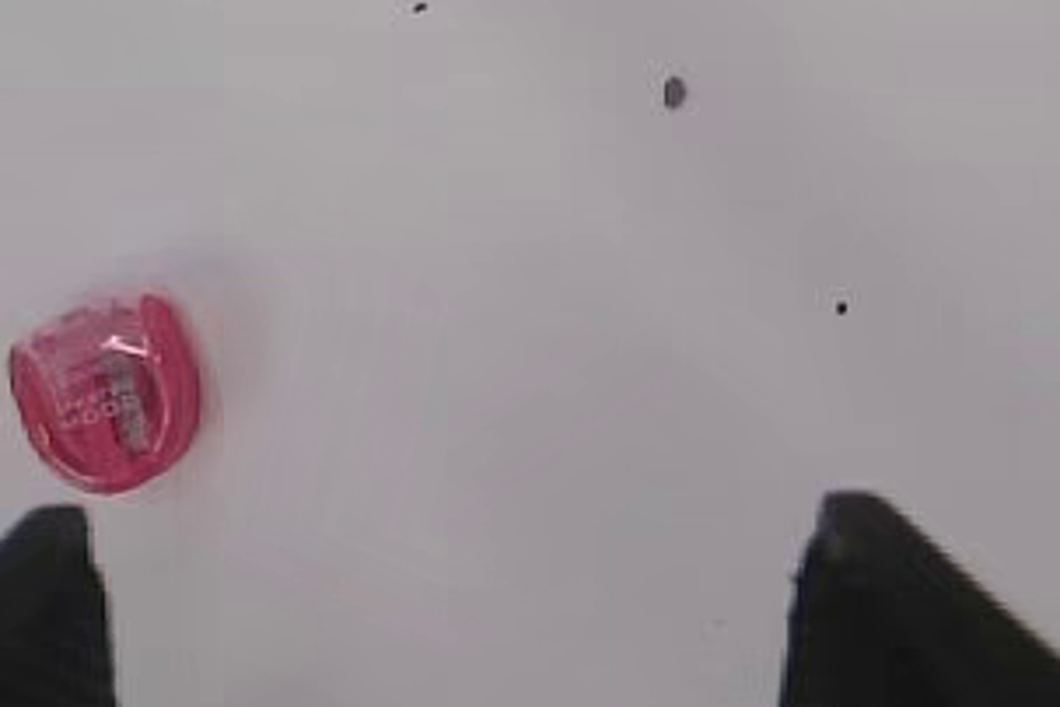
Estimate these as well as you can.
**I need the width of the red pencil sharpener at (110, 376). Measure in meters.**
approximately 0.038m

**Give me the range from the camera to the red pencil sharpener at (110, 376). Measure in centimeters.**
approximately 37.1cm

